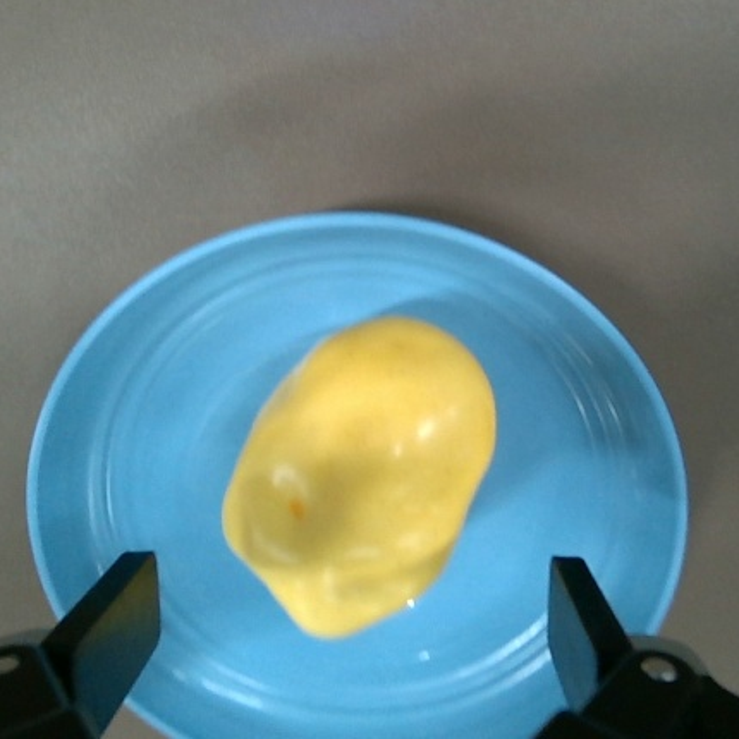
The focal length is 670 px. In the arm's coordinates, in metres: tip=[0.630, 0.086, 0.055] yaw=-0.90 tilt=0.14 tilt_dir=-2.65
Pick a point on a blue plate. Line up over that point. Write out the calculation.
Blue plate: pixel (155, 396)
Going straight down, the gripper lands at: (360, 564)
Offset right in the image: about -0.066 m
Offset up in the image: about 0.028 m
Image right, in the arm's axes = (cos(yaw), sin(yaw)) = (cos(-0.90), sin(-0.90)) = (0.622, -0.783)
Image up, in the arm's axes = (-sin(yaw), cos(yaw)) = (0.783, 0.622)
Move = offset right * image right + offset up * image up = -0.066 * (0.622, -0.783) + 0.028 * (0.783, 0.622) = (-0.019, 0.069) m
Target = tip + move = (0.630, 0.086) + (-0.019, 0.069) = (0.611, 0.155) m
Distance to move = sqrt((-0.019)^2 + 0.069^2) = 0.072 m
Lined up before moving (within 0.02 m)? 0.072 >= 0.02, so no
